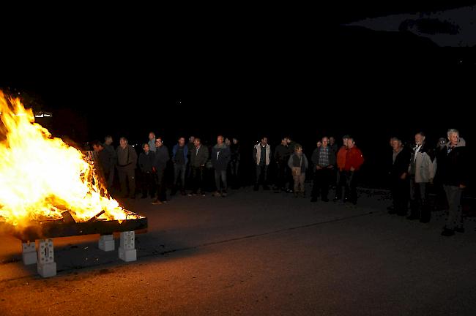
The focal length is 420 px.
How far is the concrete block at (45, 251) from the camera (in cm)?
600.8
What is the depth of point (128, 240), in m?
6.805
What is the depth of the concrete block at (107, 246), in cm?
741.0
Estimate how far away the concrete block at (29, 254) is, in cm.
666.8
